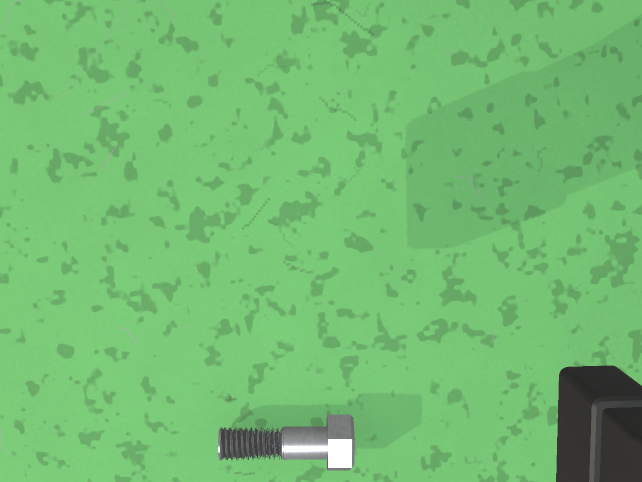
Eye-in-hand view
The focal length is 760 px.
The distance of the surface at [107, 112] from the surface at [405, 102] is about 69 mm.
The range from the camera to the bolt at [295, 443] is 180 mm.
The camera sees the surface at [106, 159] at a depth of 179 mm.
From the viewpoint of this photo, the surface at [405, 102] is 178 mm away.
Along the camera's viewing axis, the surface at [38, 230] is 181 mm out.
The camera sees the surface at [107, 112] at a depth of 177 mm.
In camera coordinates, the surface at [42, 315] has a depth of 184 mm.
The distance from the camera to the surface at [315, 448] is 180 mm.
